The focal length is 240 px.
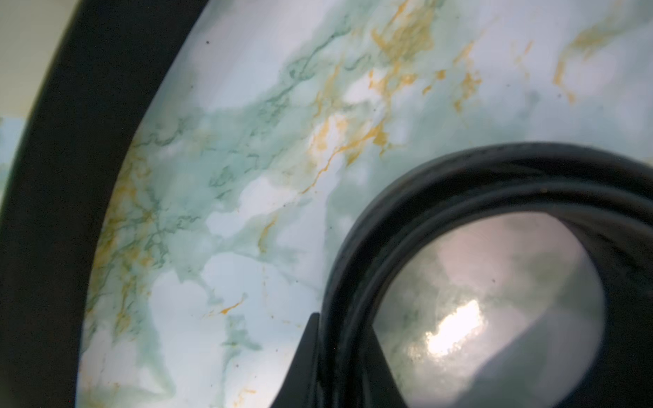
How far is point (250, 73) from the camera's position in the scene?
92mm

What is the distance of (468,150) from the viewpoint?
78 millimetres

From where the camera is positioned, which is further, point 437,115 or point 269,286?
point 269,286

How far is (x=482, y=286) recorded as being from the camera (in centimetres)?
8.9

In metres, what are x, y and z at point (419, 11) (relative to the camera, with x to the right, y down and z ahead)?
(0.032, -0.063, 0.077)

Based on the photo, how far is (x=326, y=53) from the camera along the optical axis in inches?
3.36

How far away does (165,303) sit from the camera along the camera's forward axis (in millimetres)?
118

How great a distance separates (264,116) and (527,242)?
0.354 feet

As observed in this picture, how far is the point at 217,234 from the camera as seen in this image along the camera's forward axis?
0.106 m

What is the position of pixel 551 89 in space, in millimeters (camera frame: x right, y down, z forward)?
(75, -36, 74)

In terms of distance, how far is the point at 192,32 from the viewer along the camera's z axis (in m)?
0.094

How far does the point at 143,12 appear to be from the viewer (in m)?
0.083

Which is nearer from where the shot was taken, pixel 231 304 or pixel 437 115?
pixel 437 115

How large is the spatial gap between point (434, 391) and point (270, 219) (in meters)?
0.095

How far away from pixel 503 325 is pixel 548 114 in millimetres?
73

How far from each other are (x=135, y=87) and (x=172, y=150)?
0.026 meters

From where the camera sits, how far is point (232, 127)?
9.7cm

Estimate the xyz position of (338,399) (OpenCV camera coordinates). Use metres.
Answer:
(0.004, 0.058, 0.077)

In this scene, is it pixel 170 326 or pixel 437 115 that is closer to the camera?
pixel 437 115

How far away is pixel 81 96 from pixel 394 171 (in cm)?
11.7

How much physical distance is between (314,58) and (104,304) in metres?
0.151
